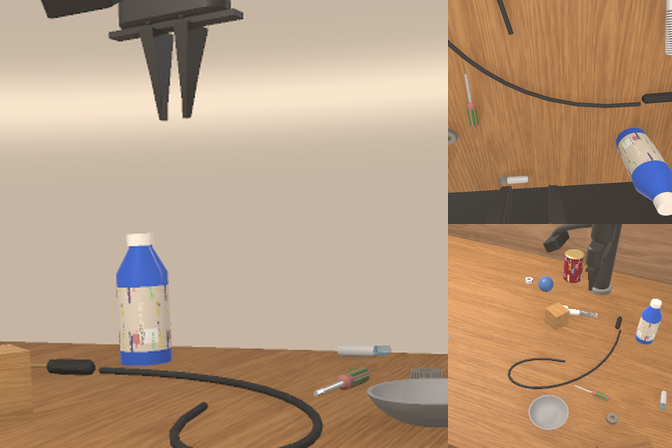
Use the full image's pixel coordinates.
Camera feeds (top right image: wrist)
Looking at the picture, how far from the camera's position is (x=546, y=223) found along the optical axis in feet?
5.783

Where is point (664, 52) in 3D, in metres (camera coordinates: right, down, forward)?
(0.155, -0.088, 0.329)

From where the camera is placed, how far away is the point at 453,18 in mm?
288

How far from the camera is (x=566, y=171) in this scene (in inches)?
17.29

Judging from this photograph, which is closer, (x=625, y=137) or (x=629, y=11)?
(x=629, y=11)

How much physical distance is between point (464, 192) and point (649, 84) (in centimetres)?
157.6

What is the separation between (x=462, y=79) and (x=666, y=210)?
34.0 cm

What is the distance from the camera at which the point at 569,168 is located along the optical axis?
17.15 inches

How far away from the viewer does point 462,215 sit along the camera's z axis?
5.444 feet

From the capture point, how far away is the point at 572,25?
0.302 metres

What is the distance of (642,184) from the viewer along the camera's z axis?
0.311m

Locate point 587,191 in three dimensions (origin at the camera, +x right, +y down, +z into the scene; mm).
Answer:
(199, 586, 1601)

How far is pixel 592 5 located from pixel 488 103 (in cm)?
21.4

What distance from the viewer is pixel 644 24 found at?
0.307m

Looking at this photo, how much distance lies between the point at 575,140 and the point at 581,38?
181mm

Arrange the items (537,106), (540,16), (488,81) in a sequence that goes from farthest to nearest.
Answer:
(537,106) → (488,81) → (540,16)

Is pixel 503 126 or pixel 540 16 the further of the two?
pixel 503 126
